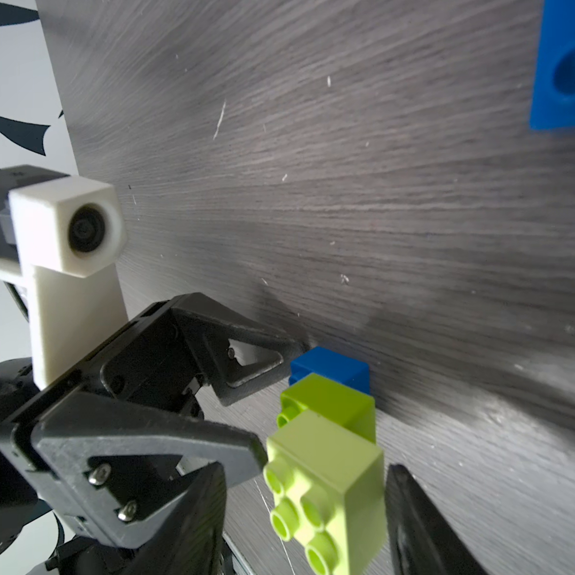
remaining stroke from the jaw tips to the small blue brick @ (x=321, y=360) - 5.9 centimetres.
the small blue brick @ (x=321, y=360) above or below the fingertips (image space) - Above.
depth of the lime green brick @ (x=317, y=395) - 12.5 centimetres.
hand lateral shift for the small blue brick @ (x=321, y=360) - Right: 0.2 centimetres.
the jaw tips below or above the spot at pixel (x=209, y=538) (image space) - Above.
